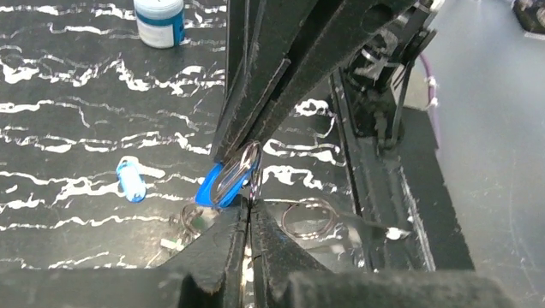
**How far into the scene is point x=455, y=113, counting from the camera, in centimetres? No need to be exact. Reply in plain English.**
Relative to the camera, point x=455, y=113 sits at a depth of 54 cm.

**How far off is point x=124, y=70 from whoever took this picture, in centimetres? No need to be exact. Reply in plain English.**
In camera coordinates, point x=124, y=70 has a depth of 48 cm.

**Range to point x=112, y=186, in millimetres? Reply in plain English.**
Along the camera's viewing axis, point x=112, y=186 is 396 mm out.

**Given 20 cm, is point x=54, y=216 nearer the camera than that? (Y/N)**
N.

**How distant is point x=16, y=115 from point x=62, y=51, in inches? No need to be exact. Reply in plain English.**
Measured in 3D, the distance from point x=62, y=51 to point x=16, y=115 is 4 in.

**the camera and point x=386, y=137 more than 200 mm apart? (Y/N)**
Y.

